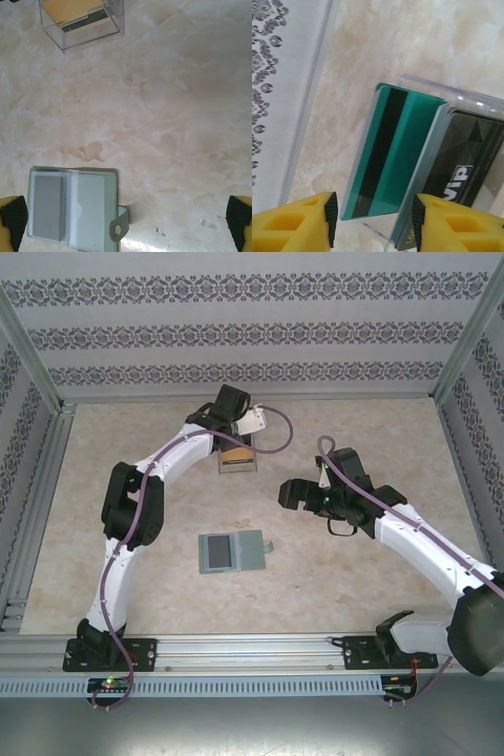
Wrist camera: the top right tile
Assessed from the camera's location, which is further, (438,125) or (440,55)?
(440,55)

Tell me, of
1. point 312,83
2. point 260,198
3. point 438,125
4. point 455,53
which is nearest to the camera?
point 438,125

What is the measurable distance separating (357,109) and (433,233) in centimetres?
17.2

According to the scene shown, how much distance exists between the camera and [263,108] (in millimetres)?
272

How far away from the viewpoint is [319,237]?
68 millimetres

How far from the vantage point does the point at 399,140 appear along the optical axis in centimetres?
12.4

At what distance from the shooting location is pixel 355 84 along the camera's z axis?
0.225 m

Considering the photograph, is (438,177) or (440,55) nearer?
(438,177)

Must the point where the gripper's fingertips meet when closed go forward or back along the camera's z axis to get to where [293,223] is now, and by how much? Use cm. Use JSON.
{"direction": "back", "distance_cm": 2.3}

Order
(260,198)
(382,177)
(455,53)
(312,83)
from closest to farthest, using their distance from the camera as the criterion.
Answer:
1. (382,177)
2. (455,53)
3. (312,83)
4. (260,198)

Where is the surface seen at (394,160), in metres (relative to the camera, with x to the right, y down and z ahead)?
(0.010, 0.021, 0.128)

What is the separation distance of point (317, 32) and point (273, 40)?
0.188ft

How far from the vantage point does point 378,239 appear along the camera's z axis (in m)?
0.214

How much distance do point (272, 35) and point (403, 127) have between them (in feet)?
0.695

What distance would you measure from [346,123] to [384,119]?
128 mm

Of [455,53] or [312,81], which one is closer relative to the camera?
[455,53]

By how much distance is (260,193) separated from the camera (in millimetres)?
331

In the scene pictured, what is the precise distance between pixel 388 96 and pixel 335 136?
0.499 feet

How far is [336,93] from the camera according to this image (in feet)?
0.804

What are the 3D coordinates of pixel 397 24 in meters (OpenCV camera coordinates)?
(0.018, -0.093, 0.191)

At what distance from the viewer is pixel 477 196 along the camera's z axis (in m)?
0.154

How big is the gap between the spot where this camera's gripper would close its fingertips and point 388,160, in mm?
36

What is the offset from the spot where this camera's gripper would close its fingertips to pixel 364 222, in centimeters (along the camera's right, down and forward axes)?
(-1.3, 7.1, 13.0)

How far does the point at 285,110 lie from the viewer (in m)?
0.297

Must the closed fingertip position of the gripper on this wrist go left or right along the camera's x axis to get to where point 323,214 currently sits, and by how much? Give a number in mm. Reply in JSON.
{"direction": "left", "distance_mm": 18}

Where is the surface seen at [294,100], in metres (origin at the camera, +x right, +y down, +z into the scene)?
(-0.121, -0.037, 0.298)
